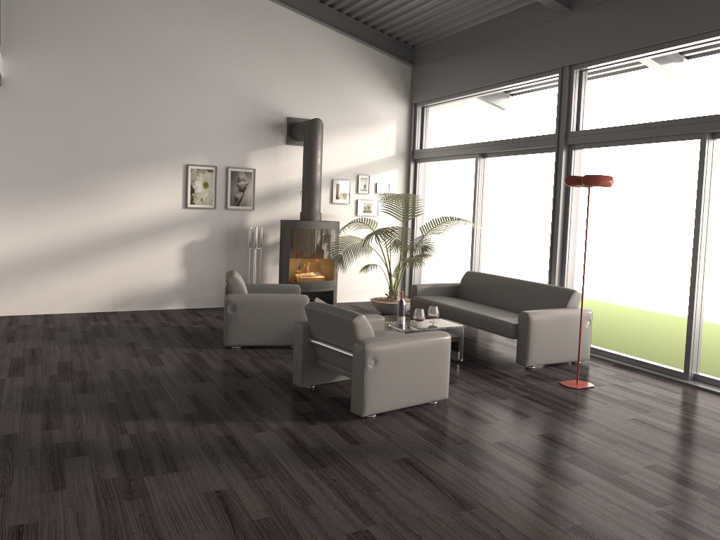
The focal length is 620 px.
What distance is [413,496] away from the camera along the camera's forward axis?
10.4 feet

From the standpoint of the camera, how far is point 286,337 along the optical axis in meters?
6.25

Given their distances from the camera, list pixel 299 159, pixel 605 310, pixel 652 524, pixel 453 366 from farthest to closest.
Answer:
pixel 605 310 → pixel 299 159 → pixel 453 366 → pixel 652 524

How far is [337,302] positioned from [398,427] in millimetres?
5255

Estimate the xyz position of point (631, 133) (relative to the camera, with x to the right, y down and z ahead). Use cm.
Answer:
(264, -109, 607)

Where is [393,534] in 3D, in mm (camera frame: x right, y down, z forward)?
(150, 1294, 2791)

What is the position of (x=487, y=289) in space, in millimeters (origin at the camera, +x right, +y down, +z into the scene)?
(1485, 506, 7250)

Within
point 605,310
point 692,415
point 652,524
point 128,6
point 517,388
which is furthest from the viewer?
point 605,310

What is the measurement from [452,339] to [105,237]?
461cm

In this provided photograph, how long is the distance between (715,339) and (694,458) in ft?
14.7

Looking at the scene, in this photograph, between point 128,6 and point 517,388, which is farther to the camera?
point 128,6

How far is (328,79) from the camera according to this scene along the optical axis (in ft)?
29.6

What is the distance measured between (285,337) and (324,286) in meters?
2.27

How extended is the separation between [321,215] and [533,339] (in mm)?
4213

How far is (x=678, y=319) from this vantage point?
9.03 m

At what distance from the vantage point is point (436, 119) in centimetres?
991

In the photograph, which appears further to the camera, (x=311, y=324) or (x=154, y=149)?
(x=154, y=149)

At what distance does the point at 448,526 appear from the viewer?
2884 mm

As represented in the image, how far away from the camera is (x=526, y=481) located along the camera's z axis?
134 inches

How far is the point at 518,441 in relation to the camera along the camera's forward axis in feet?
13.1

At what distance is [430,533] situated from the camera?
282 centimetres

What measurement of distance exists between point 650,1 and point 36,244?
23.6 ft
